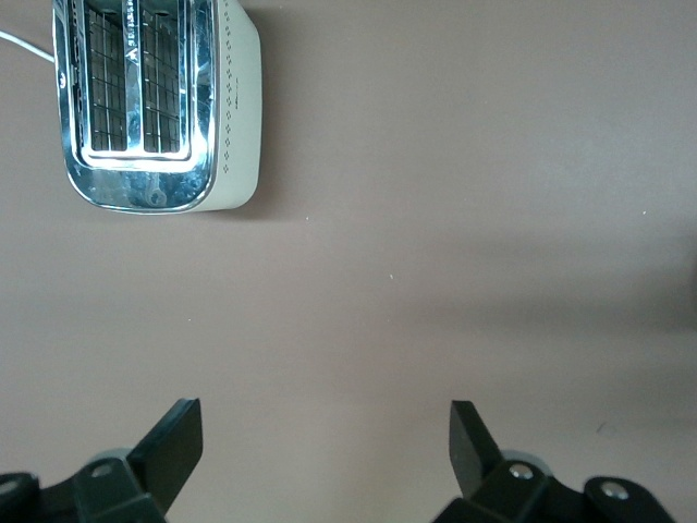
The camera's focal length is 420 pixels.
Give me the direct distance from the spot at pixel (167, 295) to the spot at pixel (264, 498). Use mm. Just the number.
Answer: 344
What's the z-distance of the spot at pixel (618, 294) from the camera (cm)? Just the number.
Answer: 57.0
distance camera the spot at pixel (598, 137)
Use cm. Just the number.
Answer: 54.0
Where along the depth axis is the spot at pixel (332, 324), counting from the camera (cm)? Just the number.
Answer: 59.7
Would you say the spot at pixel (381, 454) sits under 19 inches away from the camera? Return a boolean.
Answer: False
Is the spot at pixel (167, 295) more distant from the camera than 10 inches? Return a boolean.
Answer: True
